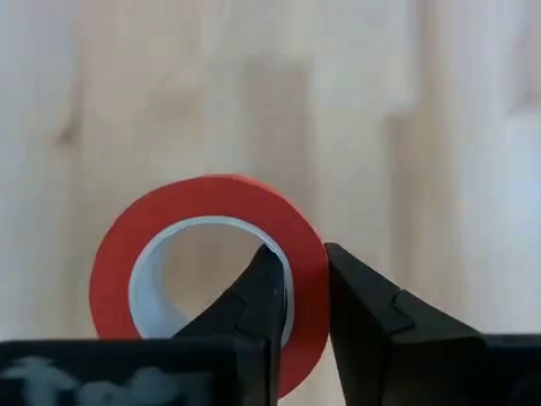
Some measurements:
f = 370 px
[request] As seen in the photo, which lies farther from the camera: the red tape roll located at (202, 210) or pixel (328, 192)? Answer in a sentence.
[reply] Pixel (328, 192) sits farther back.
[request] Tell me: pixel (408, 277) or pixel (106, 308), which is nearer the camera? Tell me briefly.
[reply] Pixel (106, 308), it seems.
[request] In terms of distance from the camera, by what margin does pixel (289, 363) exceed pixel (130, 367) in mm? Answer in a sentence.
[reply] Depth difference is 59 millimeters.
